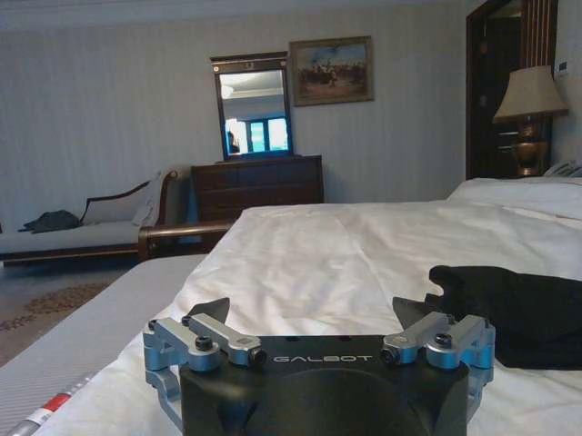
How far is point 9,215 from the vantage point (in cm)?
363.5

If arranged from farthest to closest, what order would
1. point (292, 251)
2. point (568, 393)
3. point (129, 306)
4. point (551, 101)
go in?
point (551, 101) → point (129, 306) → point (292, 251) → point (568, 393)

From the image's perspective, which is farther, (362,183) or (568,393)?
(362,183)

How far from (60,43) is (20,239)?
1905 millimetres

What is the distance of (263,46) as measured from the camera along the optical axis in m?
3.492

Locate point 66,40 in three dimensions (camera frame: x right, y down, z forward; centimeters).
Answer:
(-216.2, -173.6, 340.5)

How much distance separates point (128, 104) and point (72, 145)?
2.334 feet

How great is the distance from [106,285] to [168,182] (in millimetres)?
944

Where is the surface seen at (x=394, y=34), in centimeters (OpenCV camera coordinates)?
(99.8, -185.6, 352.7)

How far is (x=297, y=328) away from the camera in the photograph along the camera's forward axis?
49.9cm

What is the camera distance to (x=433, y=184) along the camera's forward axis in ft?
12.383

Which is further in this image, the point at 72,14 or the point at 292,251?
the point at 72,14

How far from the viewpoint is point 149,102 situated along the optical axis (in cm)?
352.7

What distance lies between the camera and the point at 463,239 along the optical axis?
0.894 m

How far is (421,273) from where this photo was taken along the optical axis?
68.1cm

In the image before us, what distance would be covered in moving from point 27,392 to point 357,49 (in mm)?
3663

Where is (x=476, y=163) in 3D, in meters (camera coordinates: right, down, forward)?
(1.847, -0.582, 3.593)

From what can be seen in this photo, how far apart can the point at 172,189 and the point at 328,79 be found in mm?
1859

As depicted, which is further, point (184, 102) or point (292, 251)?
point (184, 102)

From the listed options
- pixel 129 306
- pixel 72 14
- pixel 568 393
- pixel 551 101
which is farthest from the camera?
pixel 72 14

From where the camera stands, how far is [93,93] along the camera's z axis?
11.456ft

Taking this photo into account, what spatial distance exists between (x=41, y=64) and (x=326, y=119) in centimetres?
280.4

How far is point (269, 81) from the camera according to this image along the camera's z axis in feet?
11.519
